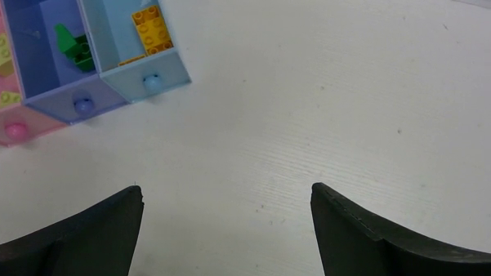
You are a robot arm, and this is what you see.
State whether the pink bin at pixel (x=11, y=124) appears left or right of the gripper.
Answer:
left
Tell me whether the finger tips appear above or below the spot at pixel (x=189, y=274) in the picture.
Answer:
above
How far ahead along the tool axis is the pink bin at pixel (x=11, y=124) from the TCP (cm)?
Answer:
14.1 cm
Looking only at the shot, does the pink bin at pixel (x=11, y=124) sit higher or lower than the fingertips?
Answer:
higher
